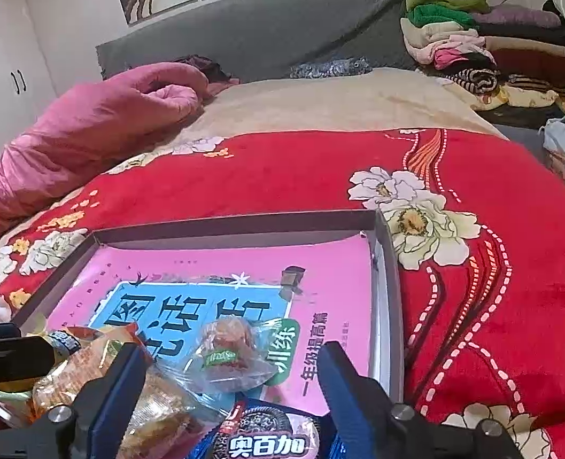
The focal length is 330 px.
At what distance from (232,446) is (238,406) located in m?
0.022

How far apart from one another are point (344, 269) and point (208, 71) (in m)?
1.788

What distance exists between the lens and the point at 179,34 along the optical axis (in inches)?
72.49

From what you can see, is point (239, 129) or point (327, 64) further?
point (327, 64)

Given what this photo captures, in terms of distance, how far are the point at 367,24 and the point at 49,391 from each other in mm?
2055

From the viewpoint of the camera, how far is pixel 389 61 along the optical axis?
1649 millimetres

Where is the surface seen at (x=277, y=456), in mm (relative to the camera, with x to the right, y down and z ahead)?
(1, 92, 111)

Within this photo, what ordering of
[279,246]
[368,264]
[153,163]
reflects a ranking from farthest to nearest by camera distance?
[153,163]
[279,246]
[368,264]

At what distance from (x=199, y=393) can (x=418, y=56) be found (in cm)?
176.4

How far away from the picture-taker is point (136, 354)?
0.319 ft

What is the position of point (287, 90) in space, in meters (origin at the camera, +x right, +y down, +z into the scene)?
(0.033, -0.552, 1.220)

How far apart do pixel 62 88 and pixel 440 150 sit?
2994 millimetres

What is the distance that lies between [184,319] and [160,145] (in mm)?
727

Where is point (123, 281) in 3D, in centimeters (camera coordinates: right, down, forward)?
(-15.0, 4.8, 28.2)

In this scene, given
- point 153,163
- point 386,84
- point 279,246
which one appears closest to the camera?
point 279,246

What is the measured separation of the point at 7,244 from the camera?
37.8 cm

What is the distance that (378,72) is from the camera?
141.3 centimetres

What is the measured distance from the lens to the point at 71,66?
2.118 m

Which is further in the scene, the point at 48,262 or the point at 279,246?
the point at 48,262

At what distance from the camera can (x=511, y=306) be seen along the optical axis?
0.165m

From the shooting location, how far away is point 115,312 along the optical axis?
24.6cm

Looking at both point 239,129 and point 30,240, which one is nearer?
point 30,240

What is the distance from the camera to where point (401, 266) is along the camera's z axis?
23.8 cm
